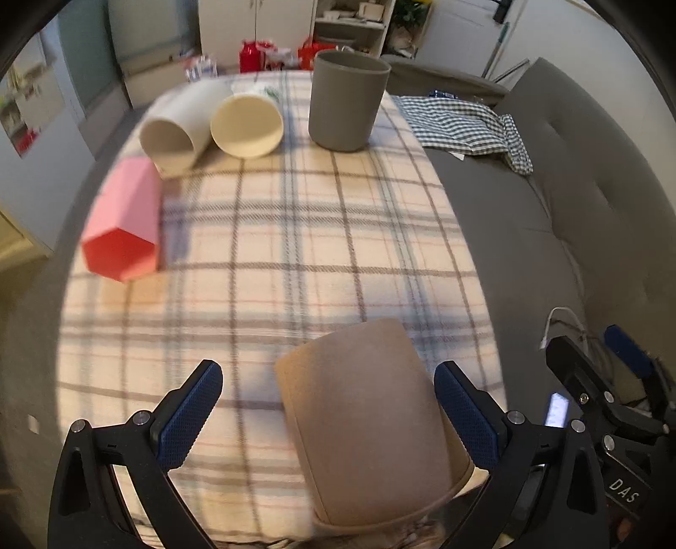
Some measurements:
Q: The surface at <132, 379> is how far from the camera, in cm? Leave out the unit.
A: 14.2
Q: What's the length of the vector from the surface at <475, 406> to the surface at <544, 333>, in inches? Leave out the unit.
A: 22.2
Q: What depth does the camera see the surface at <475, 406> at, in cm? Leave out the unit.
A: 7.2
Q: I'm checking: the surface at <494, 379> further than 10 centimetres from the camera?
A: Yes
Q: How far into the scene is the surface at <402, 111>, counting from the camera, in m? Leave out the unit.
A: 0.631
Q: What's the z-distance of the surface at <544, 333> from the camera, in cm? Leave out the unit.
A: 42.6
